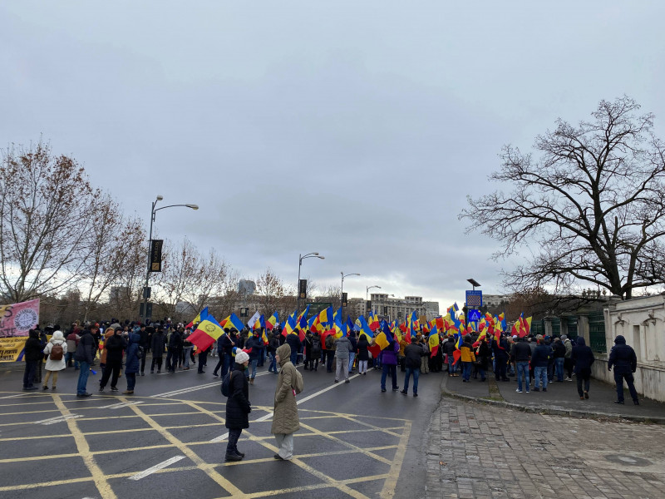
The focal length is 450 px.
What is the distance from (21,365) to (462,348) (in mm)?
17016

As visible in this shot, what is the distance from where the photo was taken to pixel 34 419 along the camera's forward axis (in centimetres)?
862

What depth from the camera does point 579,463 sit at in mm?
6766

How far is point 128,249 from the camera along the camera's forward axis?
29.0 meters

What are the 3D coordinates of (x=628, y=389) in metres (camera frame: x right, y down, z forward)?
(9.21, 4.37, 14.11)

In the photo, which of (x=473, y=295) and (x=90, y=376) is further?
(x=473, y=295)

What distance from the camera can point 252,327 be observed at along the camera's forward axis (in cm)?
2075

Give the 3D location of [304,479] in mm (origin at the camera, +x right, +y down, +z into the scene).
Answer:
(-354, 2921, 5754)

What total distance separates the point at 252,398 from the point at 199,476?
5990 millimetres

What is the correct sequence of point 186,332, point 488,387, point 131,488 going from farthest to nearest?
1. point 186,332
2. point 488,387
3. point 131,488

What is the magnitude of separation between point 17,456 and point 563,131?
935 inches

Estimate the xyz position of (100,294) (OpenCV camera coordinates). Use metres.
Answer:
(-14.17, 2.76, 27.61)

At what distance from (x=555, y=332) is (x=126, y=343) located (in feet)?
67.9

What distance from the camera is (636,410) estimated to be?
10.9m

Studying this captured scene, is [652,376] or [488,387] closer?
[652,376]

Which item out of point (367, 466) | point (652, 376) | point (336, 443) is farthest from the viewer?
point (652, 376)

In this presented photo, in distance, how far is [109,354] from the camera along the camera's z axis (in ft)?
39.4

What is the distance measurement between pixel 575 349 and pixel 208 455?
420 inches

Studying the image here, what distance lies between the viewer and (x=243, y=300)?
159ft

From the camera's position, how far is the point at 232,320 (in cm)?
1791

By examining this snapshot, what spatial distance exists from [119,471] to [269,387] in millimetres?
7883

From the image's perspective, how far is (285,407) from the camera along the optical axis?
21.9 feet

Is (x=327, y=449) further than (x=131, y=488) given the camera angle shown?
Yes
